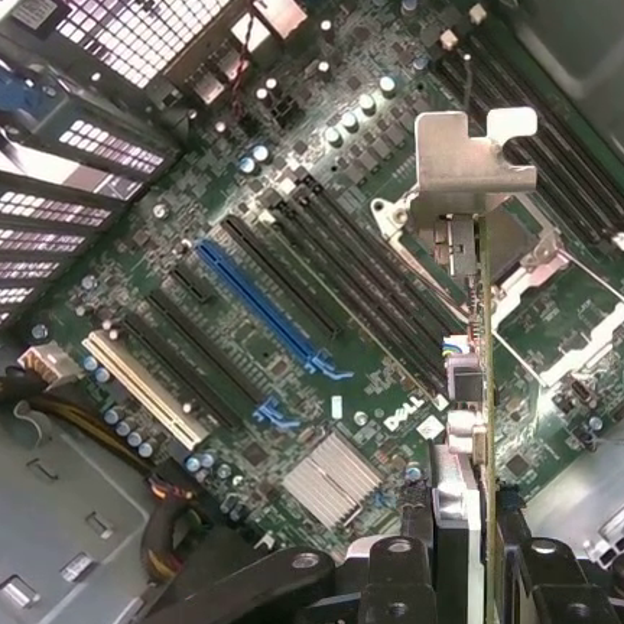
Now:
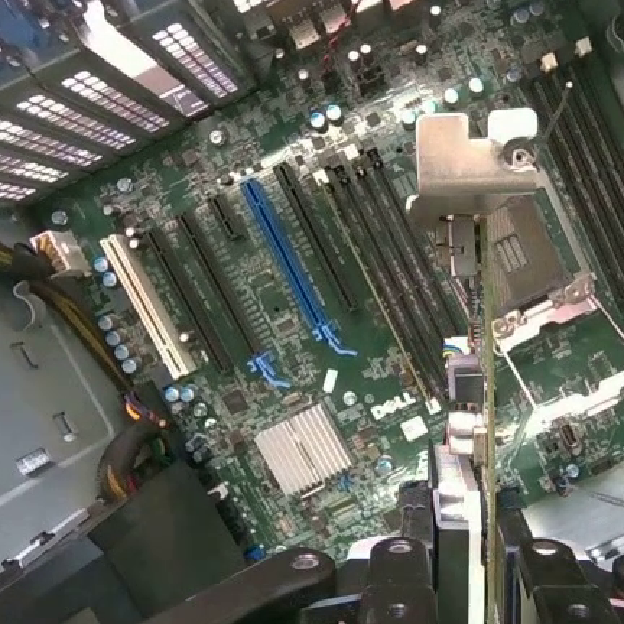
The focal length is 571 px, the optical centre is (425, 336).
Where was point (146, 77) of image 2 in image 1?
[73, 178]
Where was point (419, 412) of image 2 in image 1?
[430, 412]
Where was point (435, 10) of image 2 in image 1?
[326, 25]
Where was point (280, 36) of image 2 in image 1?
[188, 97]
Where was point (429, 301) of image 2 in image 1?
[407, 303]
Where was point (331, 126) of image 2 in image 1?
[263, 166]
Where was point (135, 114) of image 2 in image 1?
[73, 215]
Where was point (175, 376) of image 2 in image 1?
[190, 446]
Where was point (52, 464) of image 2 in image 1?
[96, 564]
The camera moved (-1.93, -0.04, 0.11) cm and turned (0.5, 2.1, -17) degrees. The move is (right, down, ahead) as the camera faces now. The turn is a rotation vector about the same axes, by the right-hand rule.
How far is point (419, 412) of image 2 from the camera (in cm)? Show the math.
Same point in image 1: (430, 412)
Lens distortion: small
Without the rotation = (430, 412) rotated by (-0.5, -2.1, 17) degrees = (386, 412)
Shift in x = 386 - 419 = -33 px
Pixels from centre = 386 - 425 = -39 px
Depth = (focal length * move right - pixels from centre * move ahead) / shift = (571 * (-1.93) - (-39) * 0.11) / (-33) = (-1102.03 - (-4.29)) / (-33) = -1097.74 / (-33) = 33.3 cm
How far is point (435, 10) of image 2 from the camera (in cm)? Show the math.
Same point in image 1: (326, 25)
Lens distortion: small
Without the rotation = (326, 25) rotated by (-0.5, -2.1, 17) degrees = (400, 12)
Shift in x = 400 - 435 = -35 px
Pixels from centre = 400 - 425 = -25 px
Depth = (focal length * move right - pixels from centre * move ahead) / shift = (571 * (-1.93) - (-25) * 0.11) / (-35) = (-1102.03 - (-2.75)) / (-35) = -1099.28 / (-35) = 31.4 cm
